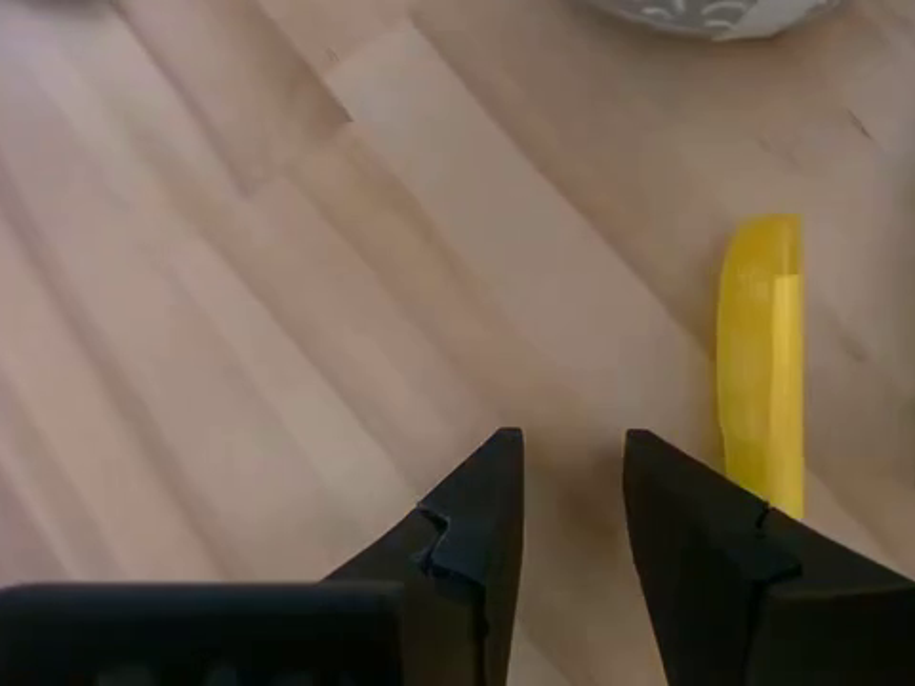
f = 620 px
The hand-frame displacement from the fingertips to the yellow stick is 3cm to the right, 2cm up and 0cm forward.
